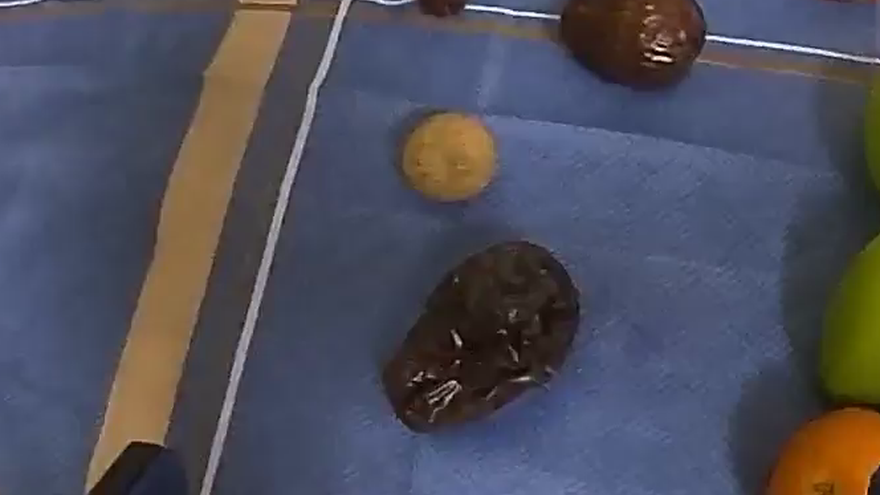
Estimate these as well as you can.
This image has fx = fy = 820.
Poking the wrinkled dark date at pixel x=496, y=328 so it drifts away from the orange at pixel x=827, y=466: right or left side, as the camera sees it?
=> right
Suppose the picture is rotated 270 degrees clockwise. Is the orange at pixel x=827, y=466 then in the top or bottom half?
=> top
